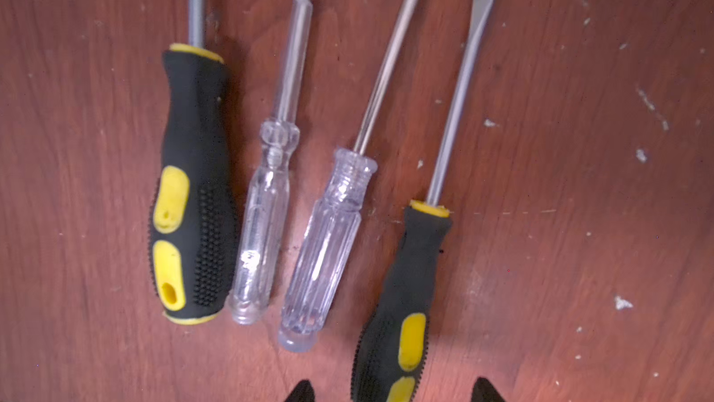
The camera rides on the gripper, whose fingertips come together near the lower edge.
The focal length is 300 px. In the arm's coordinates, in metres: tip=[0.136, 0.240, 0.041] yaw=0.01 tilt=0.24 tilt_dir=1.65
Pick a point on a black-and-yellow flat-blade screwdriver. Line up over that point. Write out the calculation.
Black-and-yellow flat-blade screwdriver: pixel (399, 297)
Going straight down, the gripper lands at: (394, 372)
Gap right in the image ≈ 0.002 m
Gap up in the image ≈ 0.024 m
Image right, in the arm's axes = (cos(yaw), sin(yaw)) = (cos(0.01), sin(0.01)) = (1.000, 0.010)
Image up, in the arm's axes = (-sin(yaw), cos(yaw)) = (-0.010, 1.000)
Move = gap right × image right + gap up × image up = 0.002 × (1.000, 0.010) + 0.024 × (-0.010, 1.000) = (0.002, 0.024) m
Target = tip + move = (0.136, 0.240) + (0.002, 0.024) = (0.138, 0.264) m
Distance to move = √(0.002² + 0.024²) = 0.024 m
Already lined up (within 0.02 m)? 0.024 ≥ 0.02, so no
